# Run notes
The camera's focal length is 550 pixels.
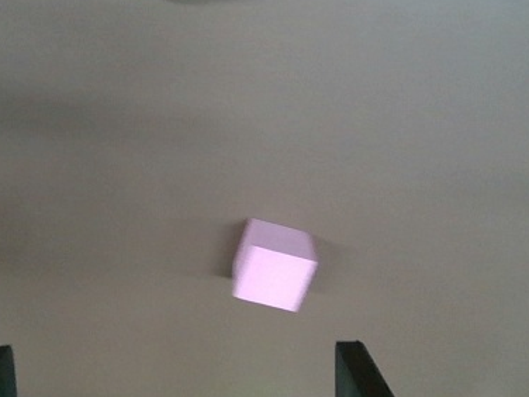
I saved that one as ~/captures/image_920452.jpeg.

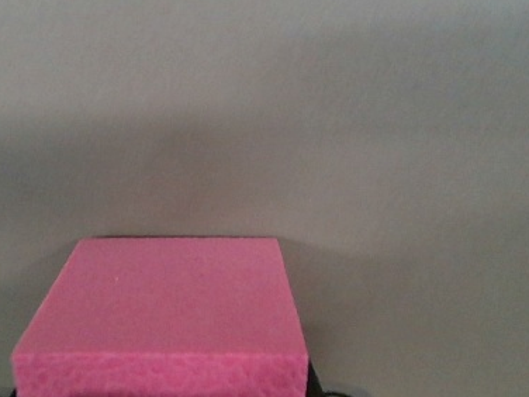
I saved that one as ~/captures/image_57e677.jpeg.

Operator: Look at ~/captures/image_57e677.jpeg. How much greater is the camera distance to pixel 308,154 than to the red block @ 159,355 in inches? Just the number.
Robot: 2.0
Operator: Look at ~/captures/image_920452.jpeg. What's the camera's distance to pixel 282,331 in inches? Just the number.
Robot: 24.9
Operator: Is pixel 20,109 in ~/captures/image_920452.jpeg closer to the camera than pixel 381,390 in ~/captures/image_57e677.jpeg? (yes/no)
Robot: No
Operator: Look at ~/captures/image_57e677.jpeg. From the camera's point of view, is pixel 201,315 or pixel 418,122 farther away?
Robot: pixel 418,122
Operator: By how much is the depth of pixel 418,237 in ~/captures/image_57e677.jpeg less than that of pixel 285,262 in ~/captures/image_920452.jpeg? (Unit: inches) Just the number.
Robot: 14.1
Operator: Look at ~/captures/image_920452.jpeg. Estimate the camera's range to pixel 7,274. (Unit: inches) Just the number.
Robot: 23.2
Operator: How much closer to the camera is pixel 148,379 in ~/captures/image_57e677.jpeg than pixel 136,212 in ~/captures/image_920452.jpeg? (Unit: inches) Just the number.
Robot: 17.9
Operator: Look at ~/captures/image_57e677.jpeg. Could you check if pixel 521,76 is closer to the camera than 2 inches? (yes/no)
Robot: No
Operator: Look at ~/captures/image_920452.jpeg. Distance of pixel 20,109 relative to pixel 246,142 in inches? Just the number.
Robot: 8.9
